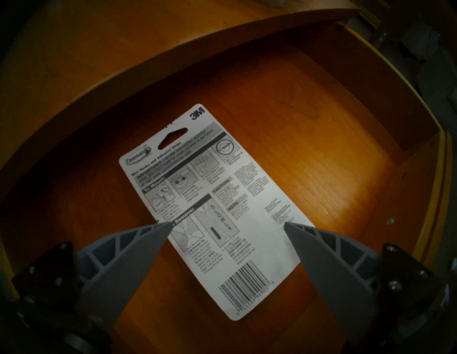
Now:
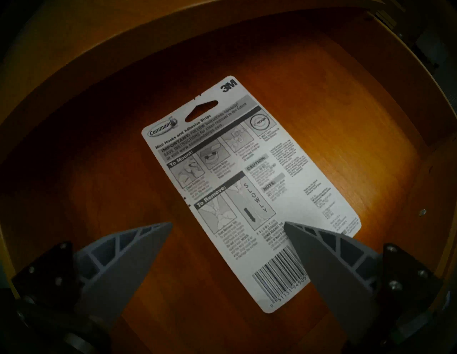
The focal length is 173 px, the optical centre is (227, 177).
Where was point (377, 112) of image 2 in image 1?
[348, 122]
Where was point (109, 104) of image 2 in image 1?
[89, 133]
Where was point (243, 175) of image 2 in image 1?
[210, 197]
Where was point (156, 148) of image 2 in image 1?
[132, 176]
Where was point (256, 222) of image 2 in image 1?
[222, 240]
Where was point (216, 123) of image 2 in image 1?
[185, 150]
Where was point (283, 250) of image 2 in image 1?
[246, 263]
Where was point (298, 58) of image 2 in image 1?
[267, 75]
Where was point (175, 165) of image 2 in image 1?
[149, 191]
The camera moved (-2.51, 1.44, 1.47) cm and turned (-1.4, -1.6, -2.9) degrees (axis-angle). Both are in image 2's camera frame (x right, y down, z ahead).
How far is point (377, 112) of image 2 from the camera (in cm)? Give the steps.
Same point in image 1: (348, 122)
Lens distortion: too large to triangulate
Estimated depth ≈ 19.7 cm
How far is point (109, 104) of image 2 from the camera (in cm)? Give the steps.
Same point in image 1: (89, 133)
Lens distortion: too large to triangulate
Estimated depth ≈ 15.9 cm
